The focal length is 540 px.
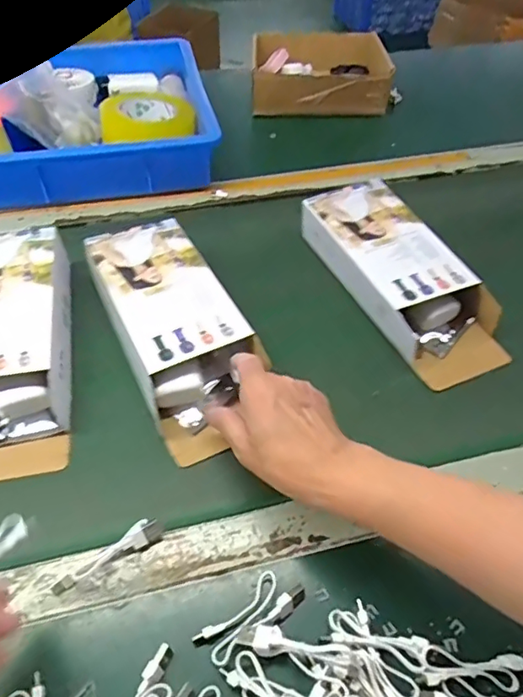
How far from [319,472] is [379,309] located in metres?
0.223

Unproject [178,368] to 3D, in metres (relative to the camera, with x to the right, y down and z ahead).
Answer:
(-0.072, 0.017, 0.466)

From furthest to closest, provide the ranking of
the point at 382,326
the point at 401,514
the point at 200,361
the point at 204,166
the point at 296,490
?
the point at 204,166 → the point at 382,326 → the point at 200,361 → the point at 296,490 → the point at 401,514

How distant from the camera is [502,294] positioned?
2.500 ft

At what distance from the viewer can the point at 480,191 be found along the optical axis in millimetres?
712

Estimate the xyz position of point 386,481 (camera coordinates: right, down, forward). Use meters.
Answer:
(0.077, 0.082, 0.332)

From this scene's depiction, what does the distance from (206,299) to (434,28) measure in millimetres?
2540

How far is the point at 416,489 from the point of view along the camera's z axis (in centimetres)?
32.4

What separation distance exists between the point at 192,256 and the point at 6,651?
0.356 meters

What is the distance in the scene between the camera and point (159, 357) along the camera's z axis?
1.489 ft

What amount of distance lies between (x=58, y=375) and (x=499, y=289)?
1.965ft

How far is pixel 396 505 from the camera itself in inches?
12.78

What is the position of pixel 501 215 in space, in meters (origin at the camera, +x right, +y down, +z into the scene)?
(0.313, -0.173, 0.706)

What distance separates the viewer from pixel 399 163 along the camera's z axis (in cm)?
74.7

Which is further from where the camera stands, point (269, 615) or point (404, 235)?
point (404, 235)

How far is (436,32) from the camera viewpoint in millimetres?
2414

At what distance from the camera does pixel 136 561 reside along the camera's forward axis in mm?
392

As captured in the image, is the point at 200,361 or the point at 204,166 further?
the point at 204,166

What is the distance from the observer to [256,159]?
81.4 cm

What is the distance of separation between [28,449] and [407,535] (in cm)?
31.0

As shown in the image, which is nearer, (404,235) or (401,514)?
(401,514)

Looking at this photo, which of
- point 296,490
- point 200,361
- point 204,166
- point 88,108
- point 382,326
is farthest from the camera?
point 88,108

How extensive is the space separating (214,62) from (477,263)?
2.121m
